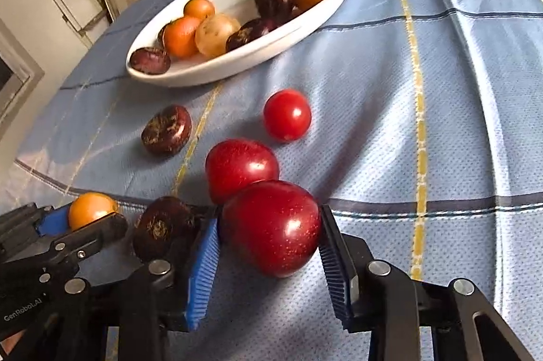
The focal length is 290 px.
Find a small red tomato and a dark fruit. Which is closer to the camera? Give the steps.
Small red tomato: at (285, 110), depth ≈ 16.4 cm
Dark fruit: at (165, 134), depth ≈ 19.5 cm
Compare the depths: 16.4 < 19.5
Closer: small red tomato
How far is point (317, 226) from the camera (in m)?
0.106
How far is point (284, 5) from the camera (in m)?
0.229
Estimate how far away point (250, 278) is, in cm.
13.2
